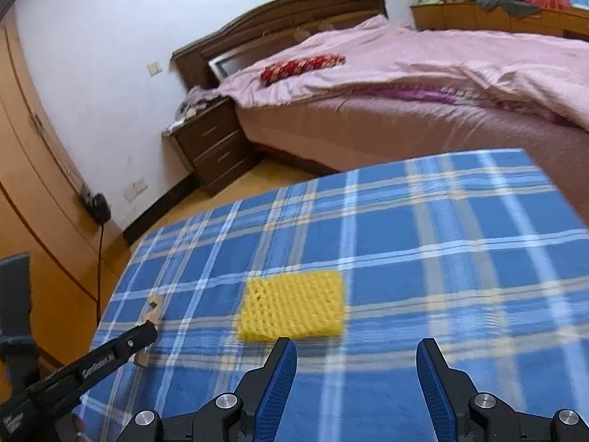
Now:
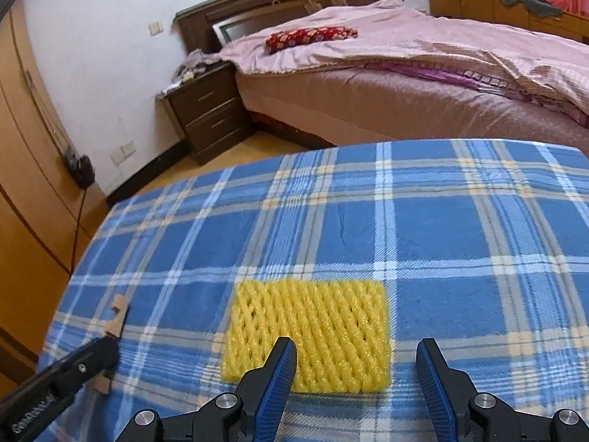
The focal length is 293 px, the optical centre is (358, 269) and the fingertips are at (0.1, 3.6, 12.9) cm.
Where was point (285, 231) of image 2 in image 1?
[280, 245]
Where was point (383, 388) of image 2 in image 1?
[338, 332]
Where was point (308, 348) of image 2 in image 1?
[291, 312]
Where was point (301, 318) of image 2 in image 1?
[289, 297]
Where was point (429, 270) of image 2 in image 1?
[376, 260]
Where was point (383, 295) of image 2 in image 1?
[343, 279]
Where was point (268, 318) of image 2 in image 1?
[268, 299]
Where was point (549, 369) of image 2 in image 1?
[461, 319]
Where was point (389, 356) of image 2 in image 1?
[345, 316]
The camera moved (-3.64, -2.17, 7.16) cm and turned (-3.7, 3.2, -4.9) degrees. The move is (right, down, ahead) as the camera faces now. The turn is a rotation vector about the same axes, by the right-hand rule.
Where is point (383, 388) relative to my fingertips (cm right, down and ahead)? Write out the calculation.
Same point in image 1: (338, 332)
Lens distortion: small
With the camera's turn undone = (338, 332) rotated by (3.7, -3.2, 4.9) degrees = (317, 310)
Parallax in y = 310 - 388 = -78 px
Pixels from centre = 310 - 269 = 41 px
Depth = (focal length * move down - pixels from centre * move ahead) / parallax = (293 * (-2.17) - 41 * 7.16) / (-78) = (-635.81 - 293.56) / (-78) = -929.37 / (-78) = 11.9 cm
Right of the camera: about 1.1 cm
Down from the camera: about 5.1 cm
From the fingertips = (right, down, depth) - fingertips = (1.1, 5.1, 11.9) - (0.1, 3.6, 12.9) = (1.0, 1.5, -1.0) cm
Is that point where the fingertips would close? maybe
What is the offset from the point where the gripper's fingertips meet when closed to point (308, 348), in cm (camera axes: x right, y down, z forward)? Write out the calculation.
Same point in image 1: (291, 312)
Lens distortion: small
With the camera's turn undone = (291, 312) rotated by (3.7, -3.2, 4.9) degrees = (271, 287)
Parallax in y = 287 - 348 = -61 px
Pixels from centre = 287 - 269 = 18 px
Depth = (focal length * move down - pixels from centre * move ahead) / parallax = (293 * (-2.17) - 18 * 7.16) / (-61) = (-635.81 - 128.88) / (-61) = -764.69 / (-61) = 12.5 cm
Right of the camera = (x - centre x) * depth / focal length = (308 - 358) * 12.5 / 293 = -2.1 cm
Down from the camera = (y - centre y) * depth / focal length = (348 - 269) * 12.5 / 293 = 3.4 cm
From the fingertips = (right, down, depth) - fingertips = (-2.1, 3.4, 12.5) - (0.1, 3.6, 12.9) = (-2.2, -0.2, -0.4) cm
Is that point where the fingertips would close? maybe
